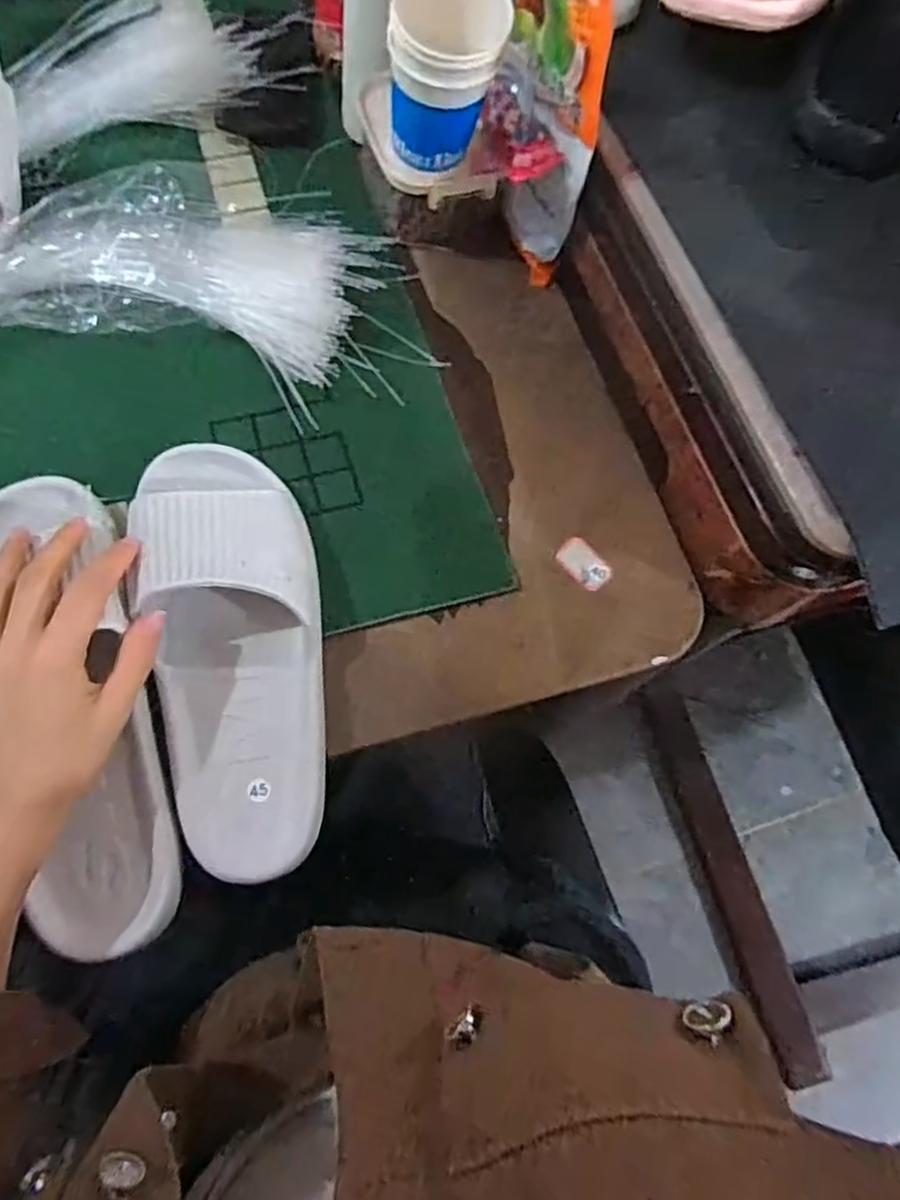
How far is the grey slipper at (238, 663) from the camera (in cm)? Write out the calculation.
Opposite edges: (218, 444), (238, 883)
Real size parallel to the image plane ≈ 25.7 cm
Apparent size = √((238 − 218)² + (883 − 444)²) = 439 px
Focal length ≈ 710 px
Distance from the camera = focal length × real size ÷ apparent size = 710 × 25.7 ÷ 439 = 41.6 cm
